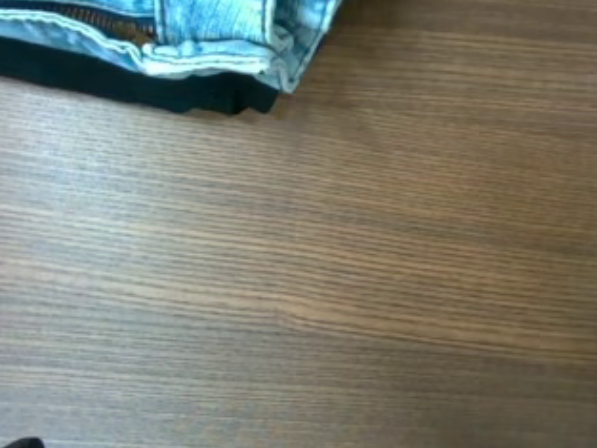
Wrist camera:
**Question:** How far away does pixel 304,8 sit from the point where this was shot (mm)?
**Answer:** 204 mm.

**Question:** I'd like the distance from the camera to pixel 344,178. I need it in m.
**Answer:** 0.272 m.

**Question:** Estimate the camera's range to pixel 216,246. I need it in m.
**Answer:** 0.274 m.

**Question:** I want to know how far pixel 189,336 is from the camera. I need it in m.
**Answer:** 0.276 m.

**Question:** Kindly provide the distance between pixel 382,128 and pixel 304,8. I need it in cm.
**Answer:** 8.0 cm.

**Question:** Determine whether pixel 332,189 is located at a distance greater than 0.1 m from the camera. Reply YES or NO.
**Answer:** YES.

